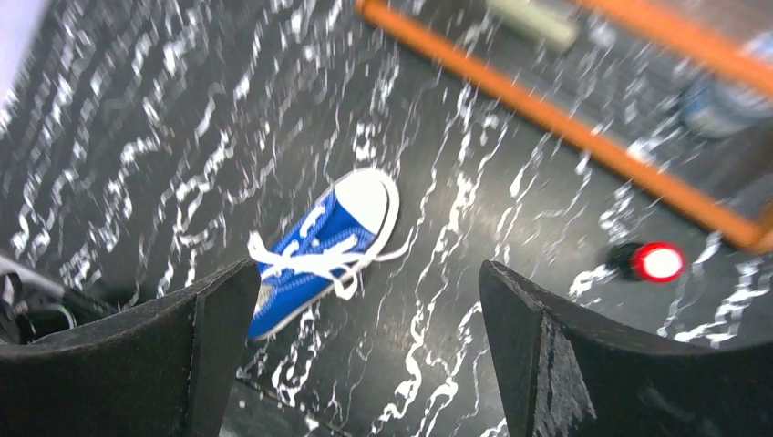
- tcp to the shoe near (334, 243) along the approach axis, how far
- 17.4 centimeters along the approach axis.
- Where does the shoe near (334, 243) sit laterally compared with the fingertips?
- Looks like 4.7 centimeters left.
